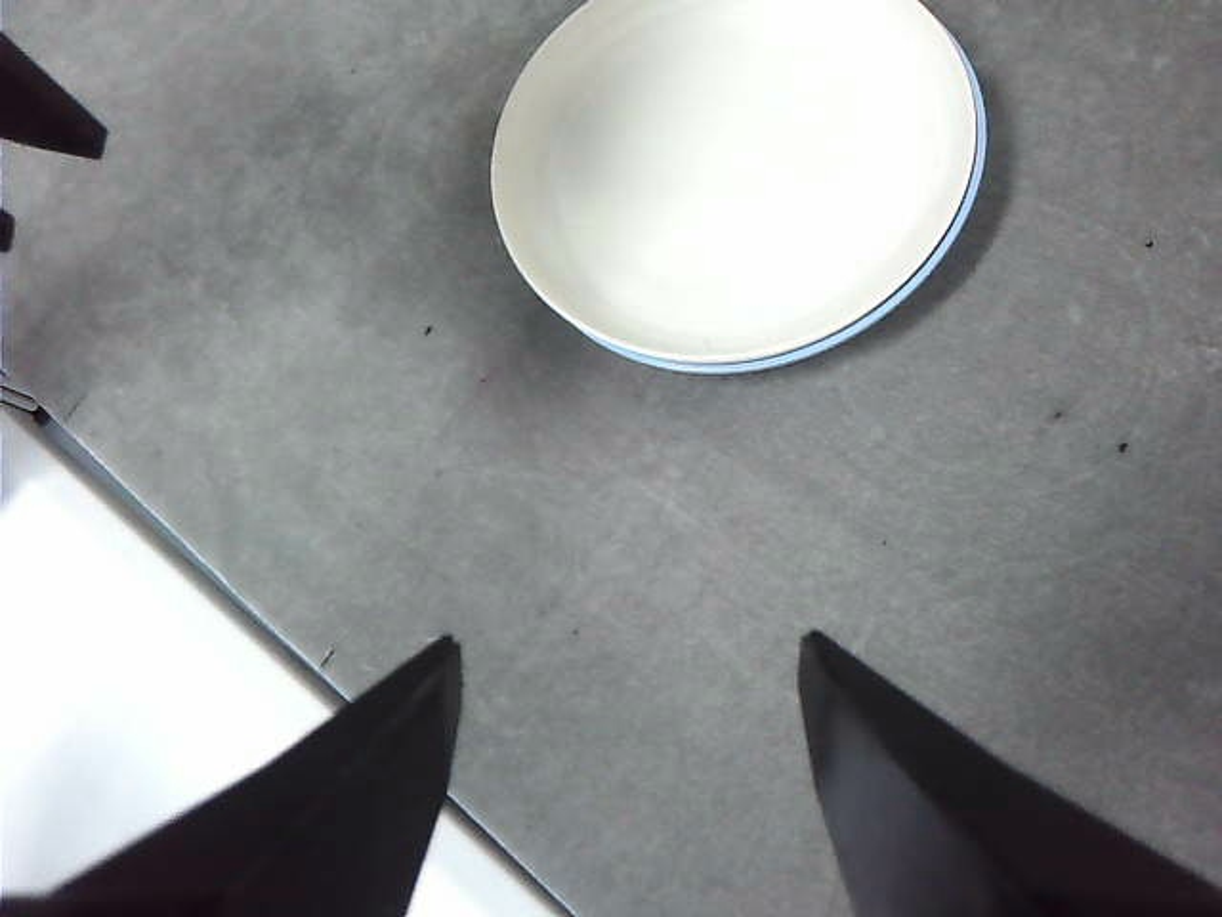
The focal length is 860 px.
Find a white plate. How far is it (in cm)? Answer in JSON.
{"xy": [737, 174], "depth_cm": 38.7}
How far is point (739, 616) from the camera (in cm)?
33.4
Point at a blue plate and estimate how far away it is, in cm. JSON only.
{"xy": [955, 226], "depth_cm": 32.9}
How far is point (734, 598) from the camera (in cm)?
33.6
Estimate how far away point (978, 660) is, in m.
0.305
